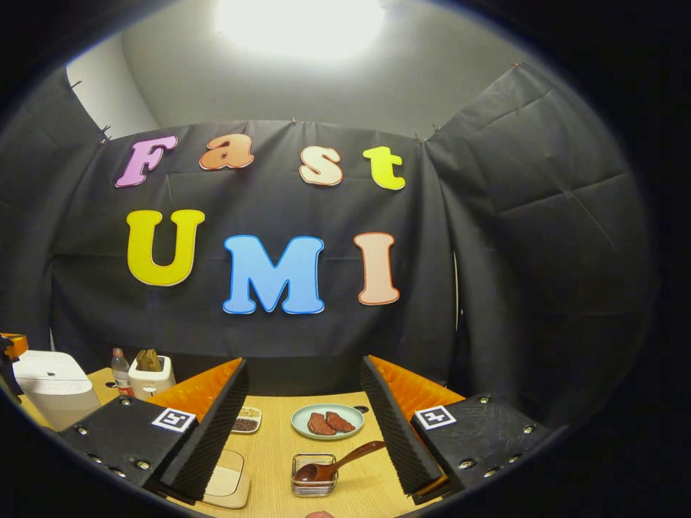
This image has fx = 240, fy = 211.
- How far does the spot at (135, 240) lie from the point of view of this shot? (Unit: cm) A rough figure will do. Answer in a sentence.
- The range from the camera to the spot at (135, 240) is 63 cm.
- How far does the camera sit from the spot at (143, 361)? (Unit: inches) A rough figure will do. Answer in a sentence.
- The distance from the camera to the spot at (143, 361) is 15 in.
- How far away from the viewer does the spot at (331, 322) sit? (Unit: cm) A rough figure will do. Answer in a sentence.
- The distance between the lens and the spot at (331, 322) is 79 cm.
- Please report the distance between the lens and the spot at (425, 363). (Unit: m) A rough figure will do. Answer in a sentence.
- The spot at (425, 363) has a depth from the camera of 0.84 m.
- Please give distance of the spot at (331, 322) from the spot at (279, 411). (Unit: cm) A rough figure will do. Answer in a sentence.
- The direct distance between the spot at (331, 322) and the spot at (279, 411) works out to 39 cm.
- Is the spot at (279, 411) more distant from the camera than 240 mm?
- Yes.
